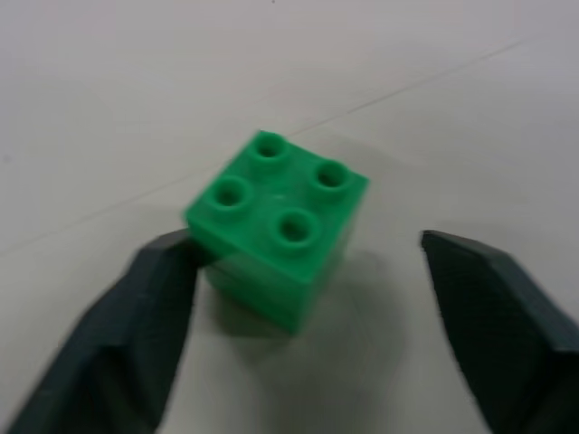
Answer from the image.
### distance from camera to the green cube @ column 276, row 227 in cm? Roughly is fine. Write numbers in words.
eight centimetres

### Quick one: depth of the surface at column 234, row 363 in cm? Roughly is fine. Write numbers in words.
ten centimetres

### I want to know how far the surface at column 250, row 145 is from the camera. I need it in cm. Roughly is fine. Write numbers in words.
nine centimetres

